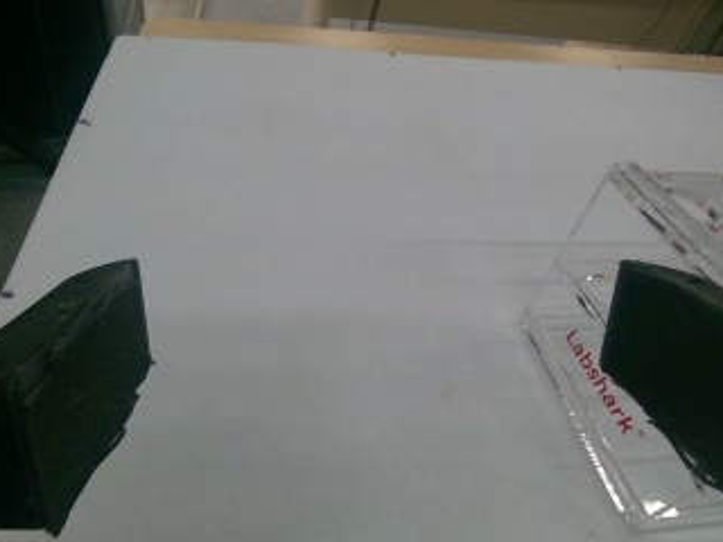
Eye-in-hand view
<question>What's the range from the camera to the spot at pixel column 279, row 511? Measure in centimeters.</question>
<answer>13.3 cm.</answer>
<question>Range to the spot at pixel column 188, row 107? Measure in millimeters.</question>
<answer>277 mm.</answer>
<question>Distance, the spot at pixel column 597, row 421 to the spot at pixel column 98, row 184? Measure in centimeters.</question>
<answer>22.4 cm.</answer>
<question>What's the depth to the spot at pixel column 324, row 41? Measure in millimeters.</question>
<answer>427 mm.</answer>
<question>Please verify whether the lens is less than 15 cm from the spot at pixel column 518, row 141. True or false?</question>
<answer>False.</answer>
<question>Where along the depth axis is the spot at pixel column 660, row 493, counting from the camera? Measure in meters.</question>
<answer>0.155 m.</answer>
